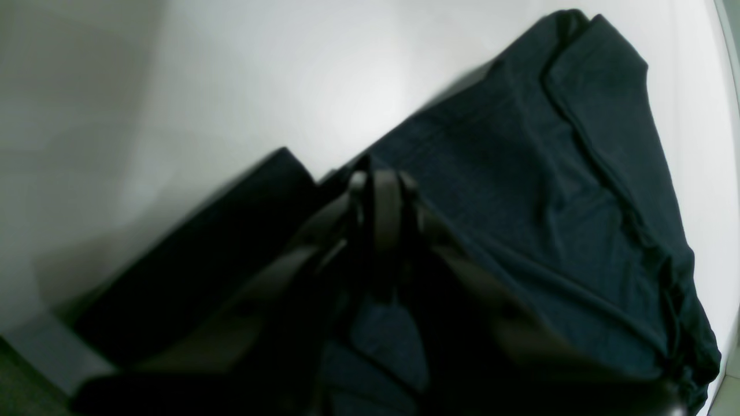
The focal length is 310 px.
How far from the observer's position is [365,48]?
151mm

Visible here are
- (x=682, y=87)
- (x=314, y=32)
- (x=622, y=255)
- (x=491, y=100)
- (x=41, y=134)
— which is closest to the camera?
(x=41, y=134)

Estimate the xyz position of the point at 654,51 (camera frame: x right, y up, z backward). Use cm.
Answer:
(26.0, 15.0, -28.8)

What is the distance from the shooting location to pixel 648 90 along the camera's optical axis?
28.8 cm

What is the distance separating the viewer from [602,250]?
0.247m

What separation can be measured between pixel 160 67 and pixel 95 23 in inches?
0.86

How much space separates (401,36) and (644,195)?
0.268 metres

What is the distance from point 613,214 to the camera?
25.4cm

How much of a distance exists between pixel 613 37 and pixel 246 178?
0.293 meters

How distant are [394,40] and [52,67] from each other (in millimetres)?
135

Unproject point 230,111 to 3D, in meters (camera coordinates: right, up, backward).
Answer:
(-0.059, 0.041, -0.127)

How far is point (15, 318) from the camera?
0.102 m

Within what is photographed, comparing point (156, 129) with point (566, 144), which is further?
point (566, 144)

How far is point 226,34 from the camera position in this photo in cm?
12.4

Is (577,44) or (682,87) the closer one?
(577,44)

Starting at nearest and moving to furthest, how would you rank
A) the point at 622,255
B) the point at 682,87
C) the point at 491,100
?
the point at 491,100, the point at 622,255, the point at 682,87

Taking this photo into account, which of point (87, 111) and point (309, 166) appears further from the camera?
point (309, 166)

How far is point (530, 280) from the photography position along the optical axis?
210 mm

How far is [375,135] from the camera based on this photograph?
15.8cm

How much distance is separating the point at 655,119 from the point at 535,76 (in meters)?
0.188

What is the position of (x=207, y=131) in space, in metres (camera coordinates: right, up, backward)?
(-0.067, 0.032, -0.124)

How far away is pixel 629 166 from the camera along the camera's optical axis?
10.80 inches
